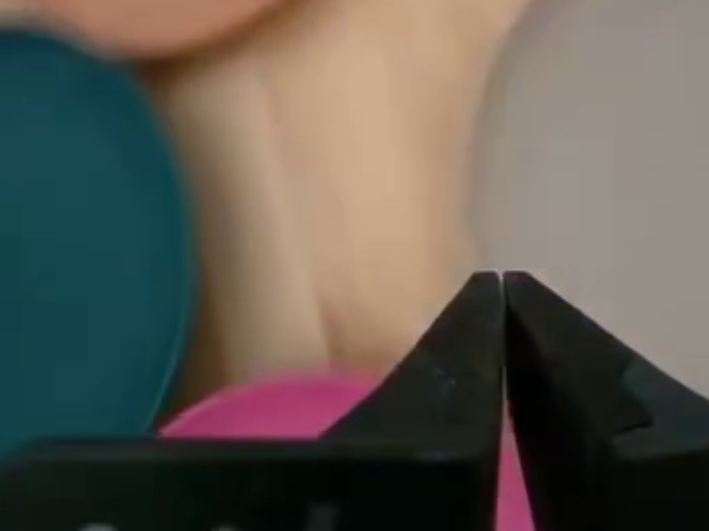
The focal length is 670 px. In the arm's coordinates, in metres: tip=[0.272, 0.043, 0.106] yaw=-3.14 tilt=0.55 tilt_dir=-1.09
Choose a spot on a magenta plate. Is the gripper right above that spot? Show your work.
Magenta plate: pixel (285, 413)
Going straight down, the gripper lands at: (571, 279)
Gap right in the picture ~ -0.097 m
Gap up in the picture ~ -0.047 m
Picture right, in the arm's axes = (cos(yaw), sin(yaw)) = (cos(-3.14), sin(-3.14)) = (-1.000, -0.002)
Picture up, in the arm's axes = (-sin(yaw), cos(yaw)) = (0.002, -1.000)
Move = gap right * picture right + gap up * picture up = -0.097 * (-1.000, -0.002) + (-0.047) * (0.002, -1.000) = (0.097, 0.047) m
Target = tip + move = (0.272, 0.043) + (0.097, 0.047) = (0.369, 0.090) m
Distance to move = sqrt(0.097**2 + 0.047**2) = 0.108 m
Lined up (within 0.02 m)? 0.108 >= 0.02, so no
